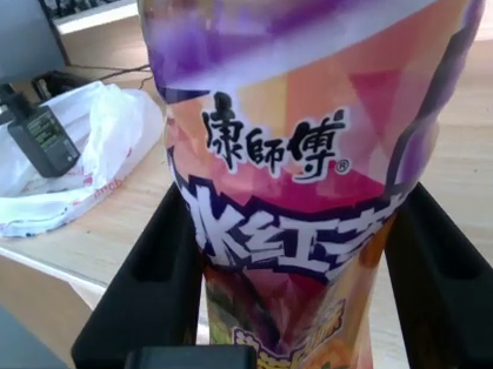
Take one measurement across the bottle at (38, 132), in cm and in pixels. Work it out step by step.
True span ≈ 6.6 cm
Edge pixels: (19, 146), (57, 119)
Span in the image = √((57 − 19)² + (146 − 119)²) = 47 px
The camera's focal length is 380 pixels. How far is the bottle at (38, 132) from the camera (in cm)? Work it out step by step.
Distance = focal length × true span / span in the image = 380 × 6.6 / 47 = 53.4 cm
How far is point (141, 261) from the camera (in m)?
0.085
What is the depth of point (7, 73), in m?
0.864
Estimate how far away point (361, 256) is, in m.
0.089
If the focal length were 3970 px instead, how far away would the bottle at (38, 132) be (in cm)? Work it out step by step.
Distance = focal length × true span / span in the image = 3970 × 6.6 / 47 = 557.5 cm
